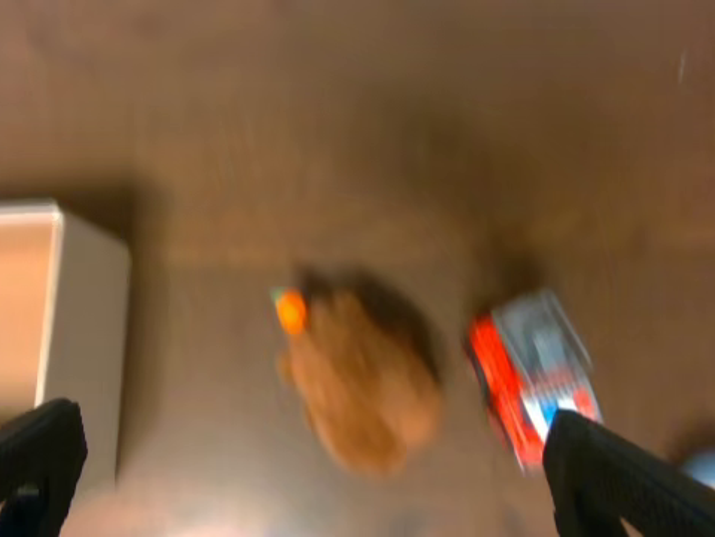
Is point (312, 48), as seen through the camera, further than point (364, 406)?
Yes

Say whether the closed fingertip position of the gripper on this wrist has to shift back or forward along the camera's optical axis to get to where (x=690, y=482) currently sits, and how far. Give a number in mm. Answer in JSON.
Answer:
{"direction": "back", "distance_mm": 25}

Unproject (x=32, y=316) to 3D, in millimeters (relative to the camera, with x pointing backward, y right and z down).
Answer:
(-370, -267, 40)

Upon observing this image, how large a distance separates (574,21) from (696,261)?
212mm

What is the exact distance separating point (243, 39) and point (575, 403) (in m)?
0.380

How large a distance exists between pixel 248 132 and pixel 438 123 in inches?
6.18

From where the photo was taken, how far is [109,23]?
1.375 ft

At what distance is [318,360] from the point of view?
301 millimetres

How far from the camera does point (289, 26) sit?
16.37 inches

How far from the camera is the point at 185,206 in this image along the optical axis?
38.8 centimetres

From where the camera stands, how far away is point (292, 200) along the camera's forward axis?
0.387 metres

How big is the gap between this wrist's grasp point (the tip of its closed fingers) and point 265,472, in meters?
0.286

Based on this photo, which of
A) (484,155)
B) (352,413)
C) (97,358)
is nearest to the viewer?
(352,413)

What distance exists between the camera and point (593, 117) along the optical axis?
1.301ft

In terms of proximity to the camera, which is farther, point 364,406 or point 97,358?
point 97,358

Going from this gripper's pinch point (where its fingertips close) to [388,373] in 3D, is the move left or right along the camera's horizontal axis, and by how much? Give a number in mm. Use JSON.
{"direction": "right", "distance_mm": 28}

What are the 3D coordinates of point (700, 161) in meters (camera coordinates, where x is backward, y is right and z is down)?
(-0.389, 0.256, -0.080)

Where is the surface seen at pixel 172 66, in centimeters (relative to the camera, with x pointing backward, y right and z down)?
(-41.1, -16.4, -17.9)

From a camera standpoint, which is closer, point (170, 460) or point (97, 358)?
point (97, 358)

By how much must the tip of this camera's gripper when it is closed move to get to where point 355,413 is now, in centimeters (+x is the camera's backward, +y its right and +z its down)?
(-20.1, 0.8, 5.4)

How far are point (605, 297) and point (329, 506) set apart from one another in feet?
0.822

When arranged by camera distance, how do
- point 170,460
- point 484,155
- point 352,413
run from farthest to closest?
point 484,155 → point 170,460 → point 352,413

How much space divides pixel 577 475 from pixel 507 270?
298 millimetres

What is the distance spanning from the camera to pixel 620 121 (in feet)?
1.298

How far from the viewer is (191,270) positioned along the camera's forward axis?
378 mm

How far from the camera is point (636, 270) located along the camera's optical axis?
37.4 cm

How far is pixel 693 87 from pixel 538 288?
0.662ft
